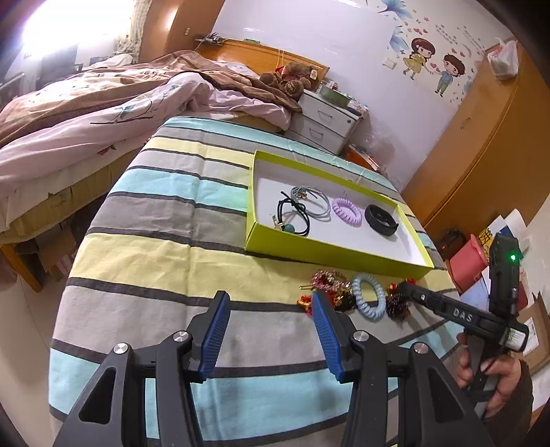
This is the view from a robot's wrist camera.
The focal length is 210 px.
Of the spot at pixel (x=397, y=244) and the spot at pixel (x=341, y=275), which one is farther from the camera?
Looks like the spot at pixel (x=397, y=244).
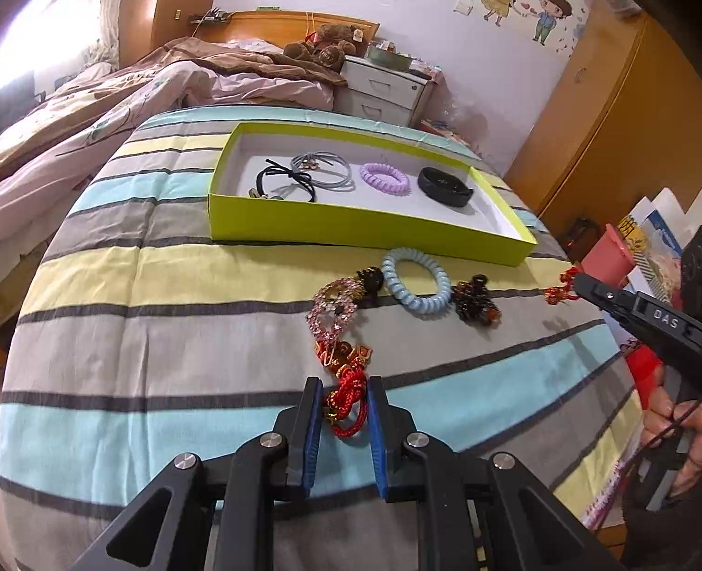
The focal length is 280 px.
Of the spot at pixel (x=159, y=109) and the spot at pixel (x=262, y=115), which one is farther from the camera?
Looks like the spot at pixel (x=159, y=109).
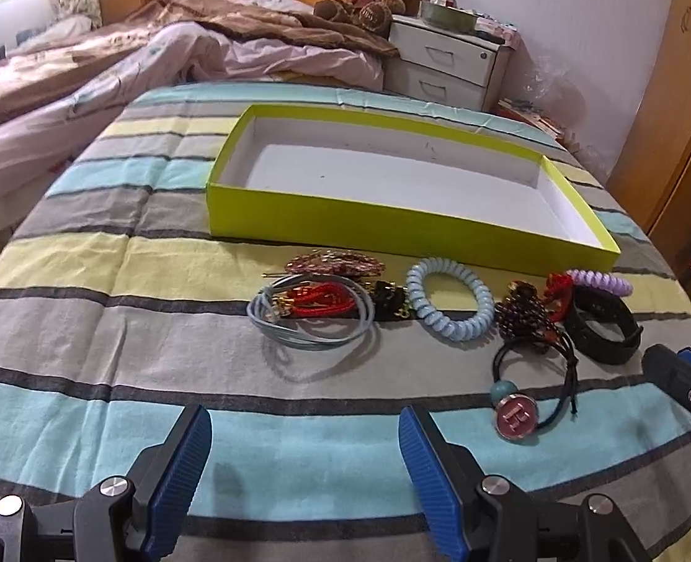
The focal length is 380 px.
Of the spot at pixel (x=549, y=187) and the spot at pixel (x=438, y=220), which one is farther from the camera?
Looks like the spot at pixel (x=549, y=187).
